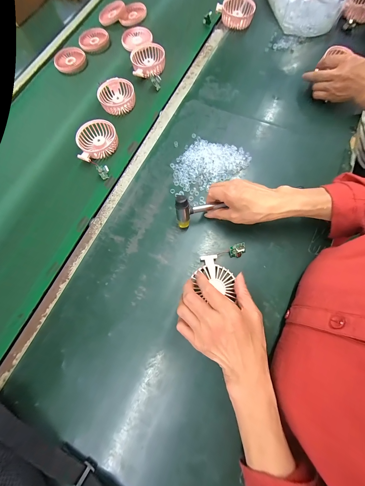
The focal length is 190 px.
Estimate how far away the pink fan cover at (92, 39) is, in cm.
56.6
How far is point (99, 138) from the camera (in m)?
0.426
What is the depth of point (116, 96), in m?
0.466
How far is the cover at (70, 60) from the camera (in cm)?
54.2
